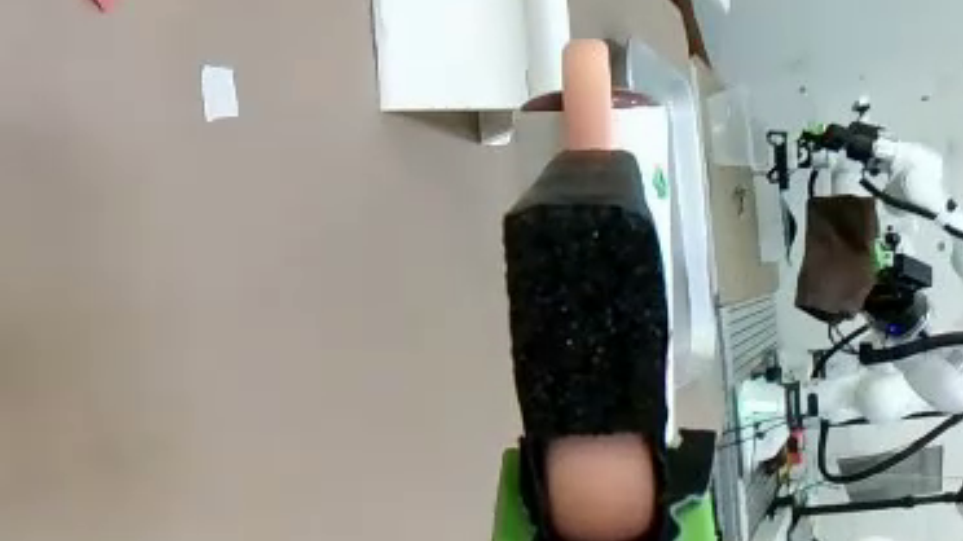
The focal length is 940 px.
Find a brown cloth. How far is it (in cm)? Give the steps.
Location: (842, 223)
Edges: (832, 322), (840, 198)
Apparent size = √((840 - 832)² + (322 - 198)²) = 124 px
Actual size ≈ 14.6 cm
Depth = focal length · actual size / apparent size = 940 · 14.6 / 124 = 110.7 cm
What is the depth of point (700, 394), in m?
1.178
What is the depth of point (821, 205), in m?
1.078
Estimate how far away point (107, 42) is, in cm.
32.1
